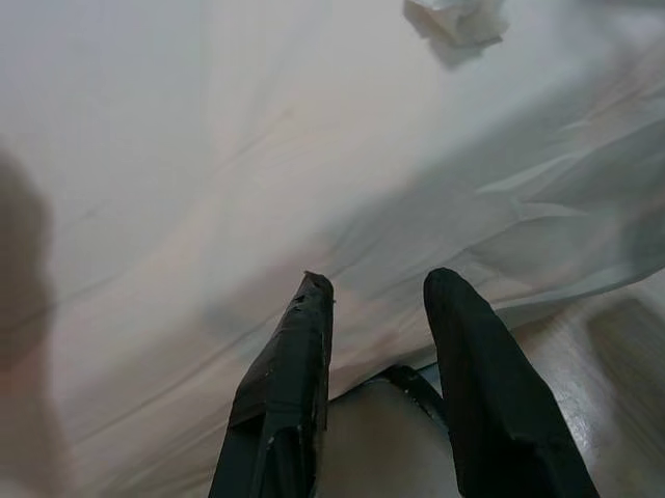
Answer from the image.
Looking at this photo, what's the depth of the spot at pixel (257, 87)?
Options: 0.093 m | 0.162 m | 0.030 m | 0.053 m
0.162 m
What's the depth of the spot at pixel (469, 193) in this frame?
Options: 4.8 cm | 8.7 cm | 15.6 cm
15.6 cm
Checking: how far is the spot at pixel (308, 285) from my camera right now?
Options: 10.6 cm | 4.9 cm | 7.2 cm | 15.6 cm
10.6 cm
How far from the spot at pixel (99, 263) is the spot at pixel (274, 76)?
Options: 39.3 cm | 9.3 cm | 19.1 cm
9.3 cm
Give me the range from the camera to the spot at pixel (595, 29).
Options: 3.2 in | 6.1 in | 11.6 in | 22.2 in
6.1 in
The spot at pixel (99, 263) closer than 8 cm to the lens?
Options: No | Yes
No
